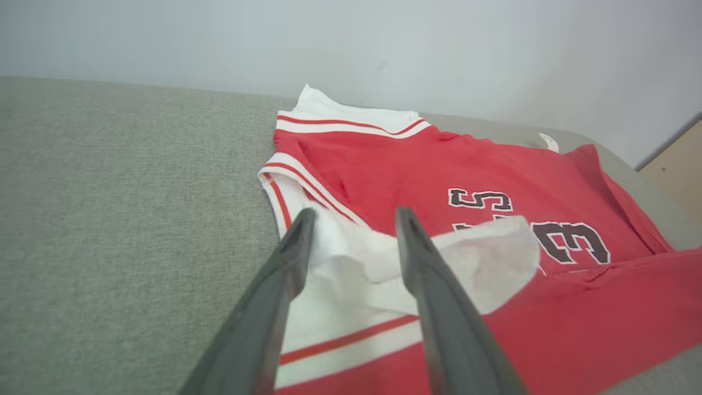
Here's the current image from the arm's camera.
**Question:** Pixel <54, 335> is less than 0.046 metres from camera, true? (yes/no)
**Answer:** No

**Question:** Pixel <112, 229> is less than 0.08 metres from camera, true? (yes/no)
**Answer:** No

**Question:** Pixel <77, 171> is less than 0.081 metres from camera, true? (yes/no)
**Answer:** No

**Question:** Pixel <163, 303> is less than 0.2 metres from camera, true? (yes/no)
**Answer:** Yes

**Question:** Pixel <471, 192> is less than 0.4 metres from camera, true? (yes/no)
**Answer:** Yes

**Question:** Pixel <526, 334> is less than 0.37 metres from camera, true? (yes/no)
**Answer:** Yes

